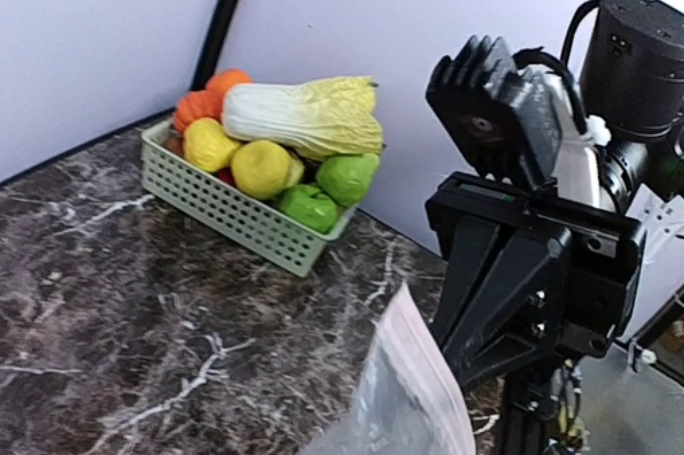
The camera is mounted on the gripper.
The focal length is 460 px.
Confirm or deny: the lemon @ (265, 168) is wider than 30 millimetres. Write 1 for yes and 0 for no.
1
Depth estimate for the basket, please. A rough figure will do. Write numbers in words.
five hundred sixty-one millimetres
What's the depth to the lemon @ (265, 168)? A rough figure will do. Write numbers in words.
five hundred thirty-one millimetres
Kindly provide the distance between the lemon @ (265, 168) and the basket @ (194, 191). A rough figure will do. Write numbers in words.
one hundred eleven millimetres
